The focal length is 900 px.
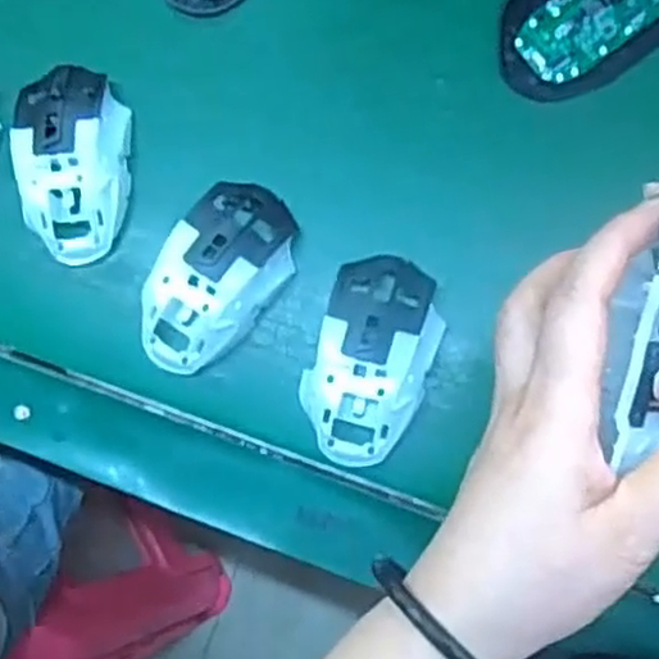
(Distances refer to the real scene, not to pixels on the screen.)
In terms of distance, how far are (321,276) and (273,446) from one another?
104 mm

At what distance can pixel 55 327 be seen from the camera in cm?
55.0

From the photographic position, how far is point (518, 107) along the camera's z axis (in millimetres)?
533

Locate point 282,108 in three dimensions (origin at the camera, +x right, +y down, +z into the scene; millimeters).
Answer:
(-29, -131, 550)

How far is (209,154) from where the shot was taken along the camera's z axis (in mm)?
544

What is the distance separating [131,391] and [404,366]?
169 millimetres

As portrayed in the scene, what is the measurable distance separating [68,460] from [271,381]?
0.435 feet

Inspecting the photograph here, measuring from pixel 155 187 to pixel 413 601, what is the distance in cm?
35.0

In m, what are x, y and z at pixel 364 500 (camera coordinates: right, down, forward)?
(0.019, 0.097, 0.509)

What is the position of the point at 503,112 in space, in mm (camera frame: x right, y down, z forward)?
(99, -124, 535)

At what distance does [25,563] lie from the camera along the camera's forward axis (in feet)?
2.38

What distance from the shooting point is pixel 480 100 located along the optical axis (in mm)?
538

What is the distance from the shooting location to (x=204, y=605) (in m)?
1.18

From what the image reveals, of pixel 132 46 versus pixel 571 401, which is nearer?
pixel 571 401

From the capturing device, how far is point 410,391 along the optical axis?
1.622 feet

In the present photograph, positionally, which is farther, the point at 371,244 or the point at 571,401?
the point at 371,244

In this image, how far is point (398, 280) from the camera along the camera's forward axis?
1.680 feet

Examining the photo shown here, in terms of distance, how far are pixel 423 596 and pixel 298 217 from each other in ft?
0.99

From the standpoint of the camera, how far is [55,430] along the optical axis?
53.4 centimetres

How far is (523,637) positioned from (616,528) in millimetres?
43
